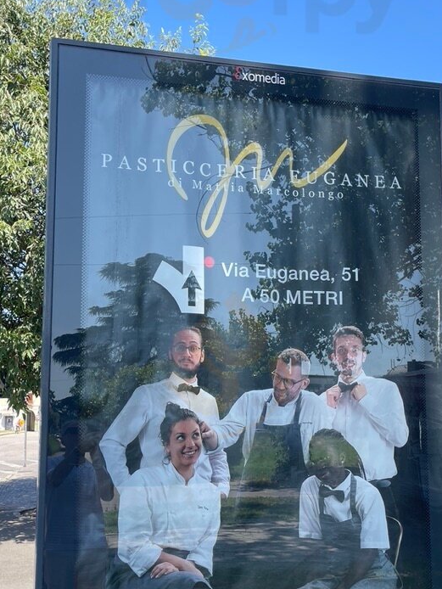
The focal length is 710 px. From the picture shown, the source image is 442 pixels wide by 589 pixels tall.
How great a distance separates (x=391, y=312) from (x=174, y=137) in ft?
3.45

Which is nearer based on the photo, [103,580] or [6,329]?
[103,580]

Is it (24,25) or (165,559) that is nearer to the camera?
(165,559)

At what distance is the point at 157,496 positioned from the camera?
2394 mm

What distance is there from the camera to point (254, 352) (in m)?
2.56

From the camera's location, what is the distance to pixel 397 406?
8.68ft

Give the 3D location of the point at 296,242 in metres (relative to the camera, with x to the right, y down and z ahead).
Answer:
(0.29, -0.20, 2.69)

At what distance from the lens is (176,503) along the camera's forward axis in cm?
241

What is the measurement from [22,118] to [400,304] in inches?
292

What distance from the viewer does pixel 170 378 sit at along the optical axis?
2471mm

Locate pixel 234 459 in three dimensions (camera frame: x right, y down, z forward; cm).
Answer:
(5, 58, 247)

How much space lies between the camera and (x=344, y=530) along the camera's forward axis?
99.5 inches

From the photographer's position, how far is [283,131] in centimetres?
275

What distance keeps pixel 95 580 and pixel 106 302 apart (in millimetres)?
928

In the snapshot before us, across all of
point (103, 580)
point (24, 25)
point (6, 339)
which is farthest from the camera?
point (24, 25)

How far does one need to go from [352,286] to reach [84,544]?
1.34 meters

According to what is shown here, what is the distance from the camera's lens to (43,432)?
2.30 meters

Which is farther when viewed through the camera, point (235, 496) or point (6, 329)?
point (6, 329)

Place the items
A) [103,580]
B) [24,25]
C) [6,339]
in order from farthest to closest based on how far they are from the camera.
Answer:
[24,25]
[6,339]
[103,580]

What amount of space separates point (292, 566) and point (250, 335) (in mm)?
842

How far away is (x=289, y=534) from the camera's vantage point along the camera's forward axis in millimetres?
2486

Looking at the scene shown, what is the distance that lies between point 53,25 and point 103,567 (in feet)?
30.0

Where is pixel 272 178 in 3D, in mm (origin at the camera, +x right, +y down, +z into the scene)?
(197, -437, 2721)
